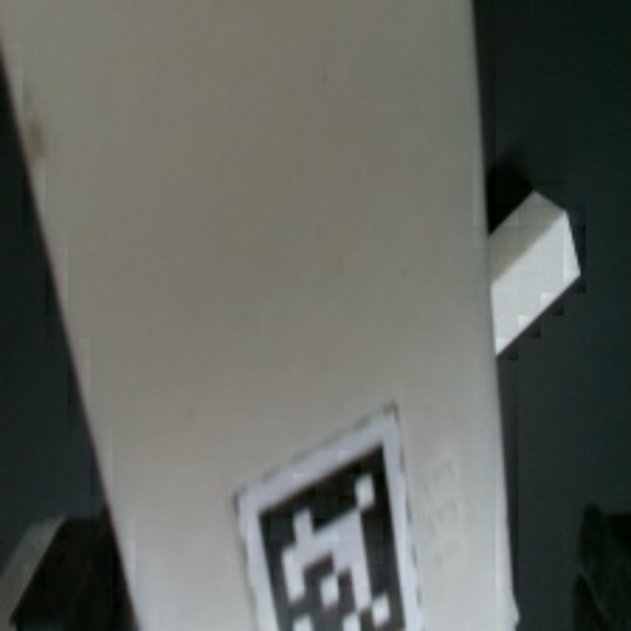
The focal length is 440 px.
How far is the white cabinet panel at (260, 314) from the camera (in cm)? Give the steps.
True size ~ 5.9 cm
Edges: (65, 328), (490, 299)
Size in pixels = sqrt((490 - 65)**2 + (328 - 299)**2) = 426 px
Depth = focal length * true size / size in pixels = 440 * 5.9 / 426 = 6.1 cm
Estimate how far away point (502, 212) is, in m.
0.24
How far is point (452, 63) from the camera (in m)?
0.06
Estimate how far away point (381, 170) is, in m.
0.06
